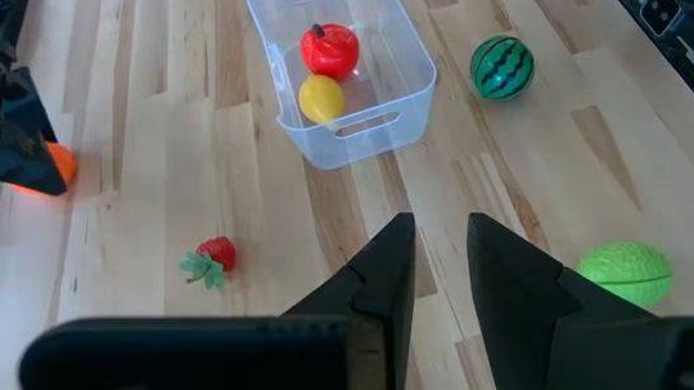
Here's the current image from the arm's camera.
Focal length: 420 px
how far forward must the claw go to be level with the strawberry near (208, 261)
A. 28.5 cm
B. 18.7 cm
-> B. 18.7 cm
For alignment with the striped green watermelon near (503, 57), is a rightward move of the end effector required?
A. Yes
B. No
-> A. Yes
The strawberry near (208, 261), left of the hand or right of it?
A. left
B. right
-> A. left
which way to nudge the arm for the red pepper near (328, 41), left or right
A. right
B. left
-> B. left
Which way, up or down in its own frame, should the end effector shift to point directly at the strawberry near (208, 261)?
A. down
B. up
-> A. down
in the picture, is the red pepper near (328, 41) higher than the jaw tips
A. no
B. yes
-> B. yes
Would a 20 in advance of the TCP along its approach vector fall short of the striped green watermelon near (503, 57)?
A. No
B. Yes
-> A. No
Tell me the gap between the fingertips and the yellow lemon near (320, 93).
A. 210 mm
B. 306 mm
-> B. 306 mm
